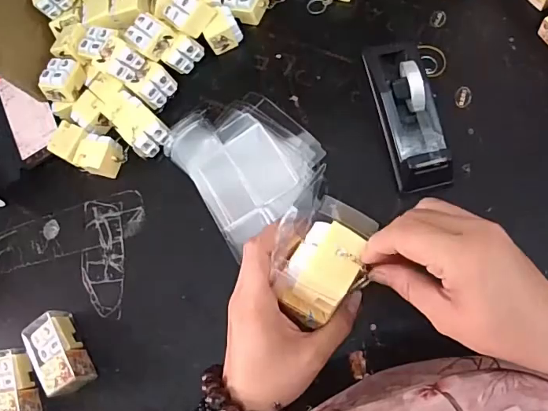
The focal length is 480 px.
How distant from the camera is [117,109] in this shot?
0.551 meters

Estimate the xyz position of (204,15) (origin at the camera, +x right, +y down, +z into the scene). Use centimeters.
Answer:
(-8.5, -23.3, 55.1)

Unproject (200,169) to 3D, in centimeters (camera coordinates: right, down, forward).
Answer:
(-8.3, -4.2, 54.2)

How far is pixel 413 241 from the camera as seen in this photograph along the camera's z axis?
256mm

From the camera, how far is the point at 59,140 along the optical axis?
0.570 meters

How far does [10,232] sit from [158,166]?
24.5cm

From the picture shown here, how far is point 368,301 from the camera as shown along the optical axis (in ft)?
1.527

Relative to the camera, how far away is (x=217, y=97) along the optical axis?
0.575 meters

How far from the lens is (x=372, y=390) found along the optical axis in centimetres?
37.4

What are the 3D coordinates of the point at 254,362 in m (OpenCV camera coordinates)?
(-0.014, 0.105, 0.311)

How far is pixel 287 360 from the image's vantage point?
30.8cm

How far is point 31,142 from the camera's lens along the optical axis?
605 millimetres

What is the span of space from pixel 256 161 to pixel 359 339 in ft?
0.721

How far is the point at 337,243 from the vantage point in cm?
30.1

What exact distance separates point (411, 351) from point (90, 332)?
36.7 centimetres
